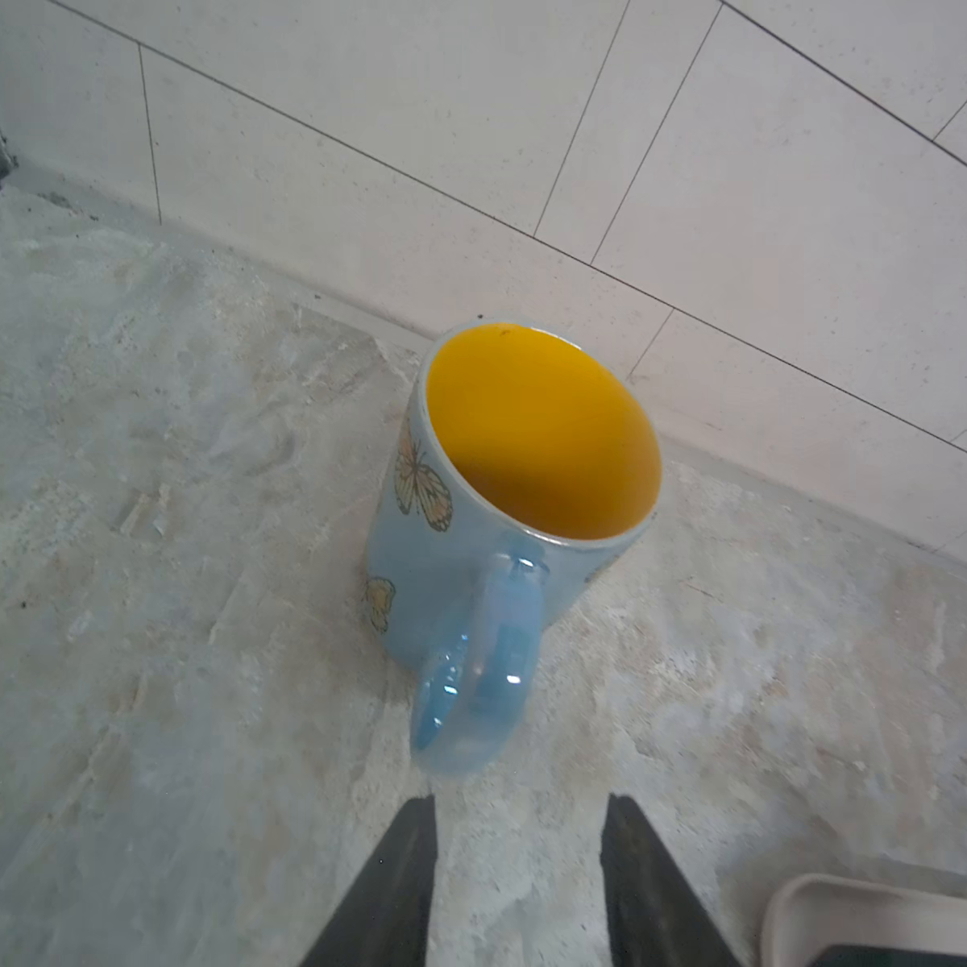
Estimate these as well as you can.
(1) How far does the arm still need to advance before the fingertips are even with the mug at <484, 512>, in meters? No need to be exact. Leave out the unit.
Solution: 0.06
